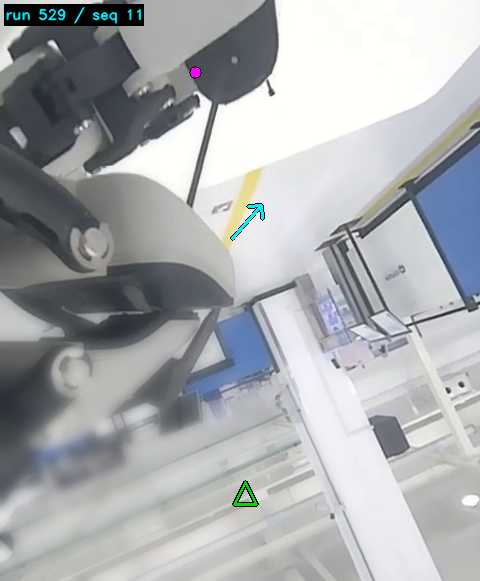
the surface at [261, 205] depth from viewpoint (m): 2.72
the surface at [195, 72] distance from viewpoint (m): 0.17
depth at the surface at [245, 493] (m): 4.59
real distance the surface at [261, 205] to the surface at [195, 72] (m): 2.59
